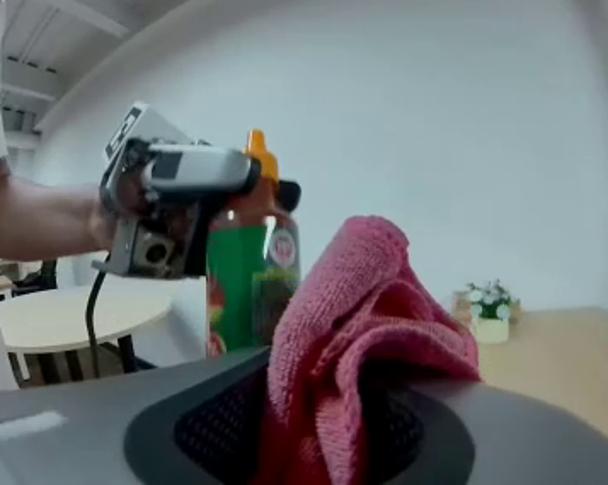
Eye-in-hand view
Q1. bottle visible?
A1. Yes

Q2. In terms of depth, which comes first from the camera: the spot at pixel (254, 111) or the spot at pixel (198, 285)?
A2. The spot at pixel (254, 111)

